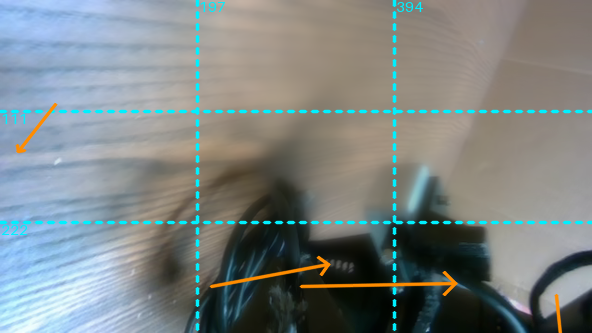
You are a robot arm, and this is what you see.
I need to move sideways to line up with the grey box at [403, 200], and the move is 50 millimetres right.
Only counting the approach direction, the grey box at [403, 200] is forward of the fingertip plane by 47 millimetres.
